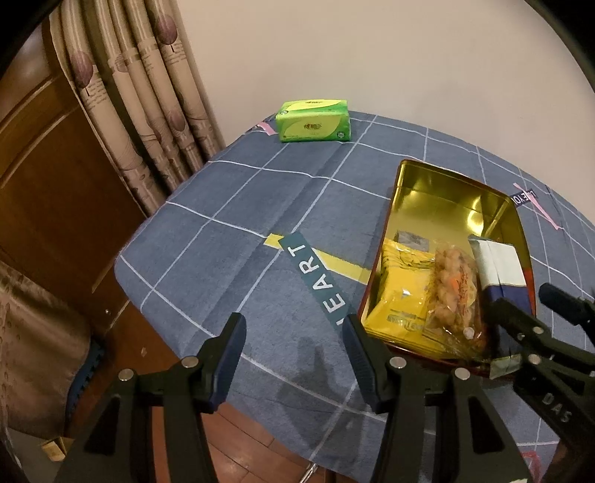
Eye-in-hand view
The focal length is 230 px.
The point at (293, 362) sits 182 mm from the camera.
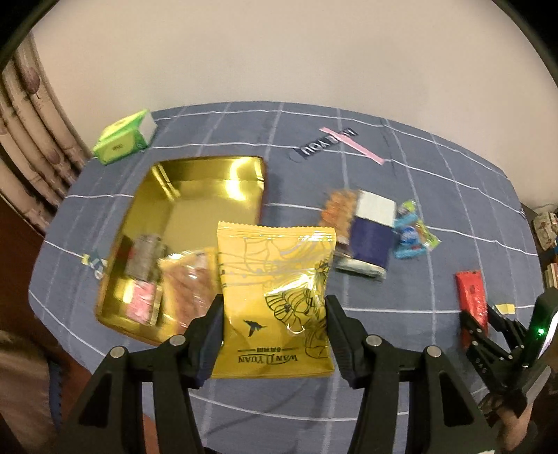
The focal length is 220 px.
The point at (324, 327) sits 101 mm from the camera.
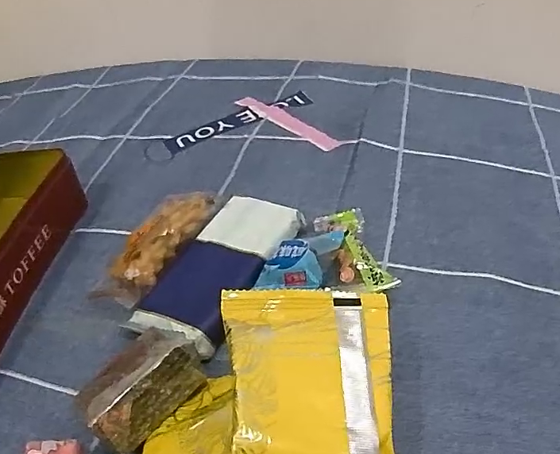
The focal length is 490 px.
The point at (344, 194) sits 345 mm from the camera.
